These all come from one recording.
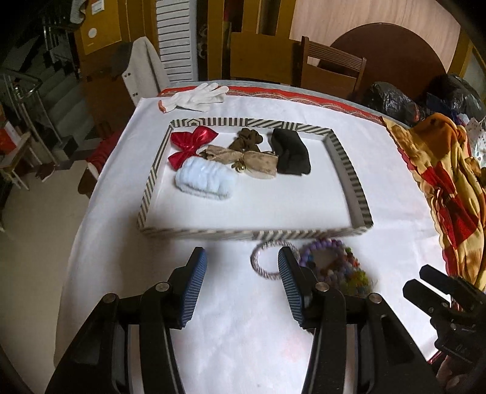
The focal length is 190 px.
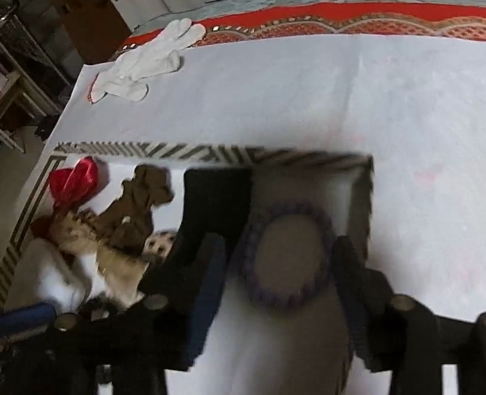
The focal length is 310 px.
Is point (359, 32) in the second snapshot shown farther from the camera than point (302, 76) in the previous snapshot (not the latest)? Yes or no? No.
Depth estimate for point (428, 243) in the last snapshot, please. Around 6.4 inches.
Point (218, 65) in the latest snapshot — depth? Around 12.8 inches.
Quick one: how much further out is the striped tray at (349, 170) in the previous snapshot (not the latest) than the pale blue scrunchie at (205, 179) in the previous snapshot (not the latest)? Around 1.7 inches.
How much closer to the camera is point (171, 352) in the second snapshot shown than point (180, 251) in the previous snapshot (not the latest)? 6.1 inches.
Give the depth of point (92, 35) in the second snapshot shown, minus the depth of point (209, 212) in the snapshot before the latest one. 24.8 inches.
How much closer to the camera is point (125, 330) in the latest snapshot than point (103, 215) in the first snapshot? 6.7 inches.
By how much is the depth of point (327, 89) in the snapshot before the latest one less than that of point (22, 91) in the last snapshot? 47.1 inches.
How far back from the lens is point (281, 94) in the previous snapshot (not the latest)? Around 19.0 inches.
